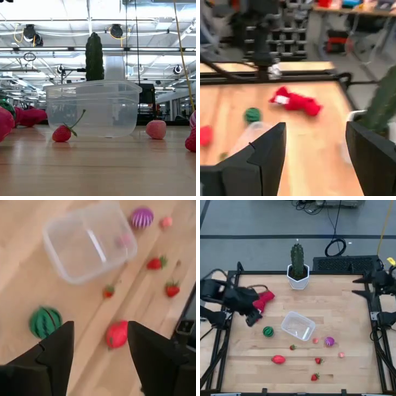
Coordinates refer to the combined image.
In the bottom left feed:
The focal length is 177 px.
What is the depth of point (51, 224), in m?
0.301
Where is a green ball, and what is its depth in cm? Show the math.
Location: (44, 322)
Opposite edges: (31, 332), (56, 310)
Apparent size = √((56 - 31)² + (332 - 310)²) = 33 px
Actual size ≈ 5.9 cm
Depth = focal length × actual size / apparent size = 177 × 5.9 / 33 = 31.6 cm
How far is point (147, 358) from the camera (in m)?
0.079
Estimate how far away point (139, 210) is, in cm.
44.4
